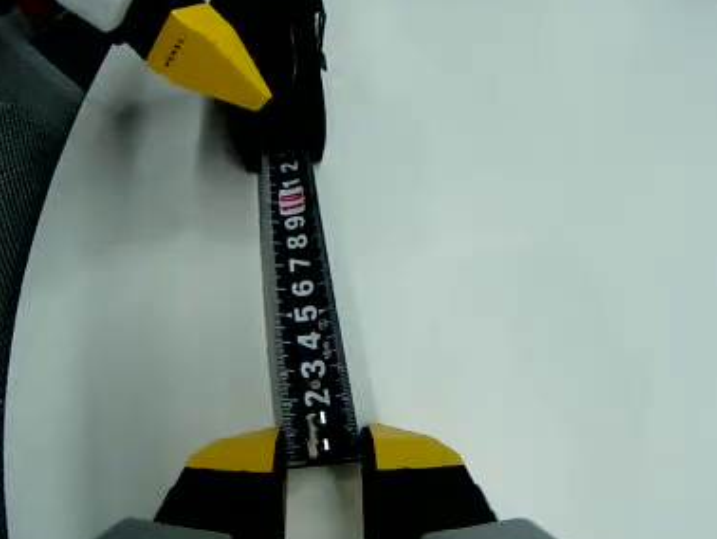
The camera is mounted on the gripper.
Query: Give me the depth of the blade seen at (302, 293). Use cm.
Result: Roughly 13.8cm from the viewpoint.
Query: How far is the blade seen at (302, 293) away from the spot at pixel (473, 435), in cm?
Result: That's roughly 7.9cm.
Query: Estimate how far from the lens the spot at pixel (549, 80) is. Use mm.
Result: I'd estimate 219mm.
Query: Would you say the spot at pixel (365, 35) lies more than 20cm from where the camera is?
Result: Yes
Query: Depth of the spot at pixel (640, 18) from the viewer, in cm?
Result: I'd say 28.5cm.
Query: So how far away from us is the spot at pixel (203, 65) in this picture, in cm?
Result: The depth is 12.0cm.
